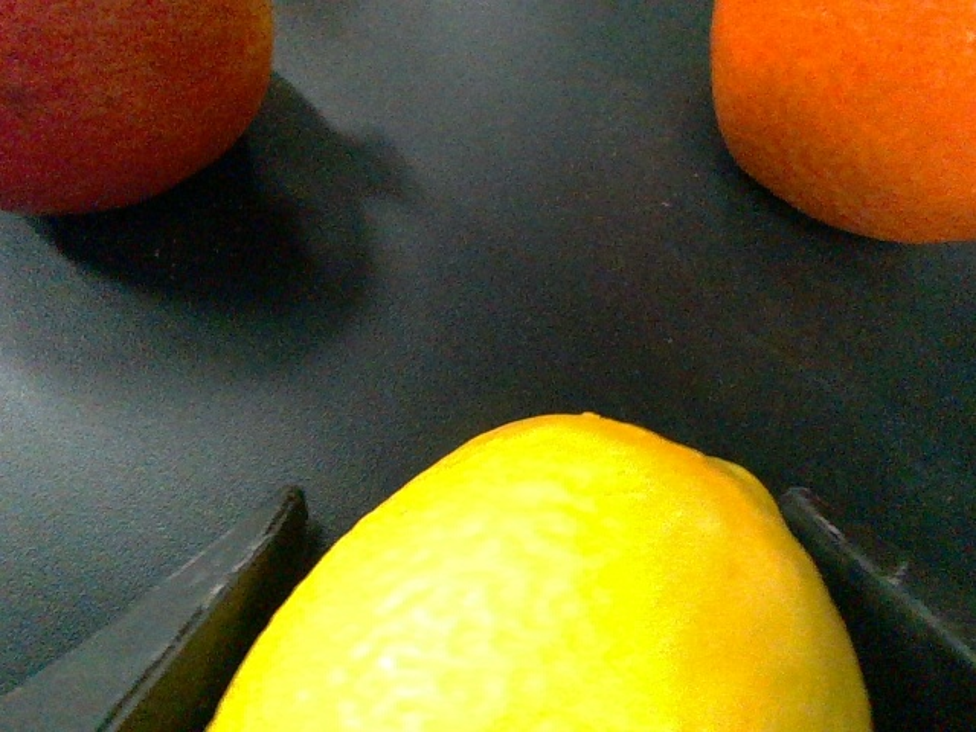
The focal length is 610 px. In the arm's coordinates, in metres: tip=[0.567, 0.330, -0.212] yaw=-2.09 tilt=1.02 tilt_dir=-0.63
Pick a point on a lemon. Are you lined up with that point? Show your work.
Lemon: at (565, 642)
Going straight down, the gripper lands at: (536, 509)
Offset right in the picture: about -0.008 m, ignoring height (the point only appears right of the landing spot because of the viewpoint)
Offset up in the picture: about -0.023 m
Picture right, in the arm's axes = (cos(yaw), sin(yaw)) = (cos(-2.09), sin(-2.09)) = (-0.496, -0.868)
Picture up, in the arm's axes = (-sin(yaw), cos(yaw)) = (0.868, -0.496)
Move = offset right * picture right + offset up * picture up = -0.008 * (-0.496, -0.868) + (-0.023) * (0.868, -0.496) = (-0.016, 0.018) m
Target = tip + move = (0.567, 0.330) + (-0.016, 0.018) = (0.551, 0.348) m
Distance to move = sqrt((-0.016)^2 + 0.018^2) = 0.024 m
Lined up (within 0.02 m)? 0.024 >= 0.02, so no
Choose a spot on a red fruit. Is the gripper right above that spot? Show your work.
Red fruit: at (124, 92)
Going straight down, the gripper lands at: (536, 509)
Offset right in the picture: about -0.066 m
Offset up in the picture: about 0.047 m
Picture right, in the arm's axes = (cos(yaw), sin(yaw)) = (cos(-2.09), sin(-2.09)) = (-0.496, -0.868)
Picture up, in the arm's axes = (-sin(yaw), cos(yaw)) = (0.868, -0.496)
Move = offset right * picture right + offset up * picture up = -0.066 * (-0.496, -0.868) + 0.047 * (0.868, -0.496) = (0.074, 0.034) m
Target = tip + move = (0.567, 0.330) + (0.074, 0.034) = (0.641, 0.364) m
Distance to move = sqrt(0.074^2 + 0.034^2) = 0.081 m
Lined up (within 0.02 m)? 0.081 >= 0.02, so no
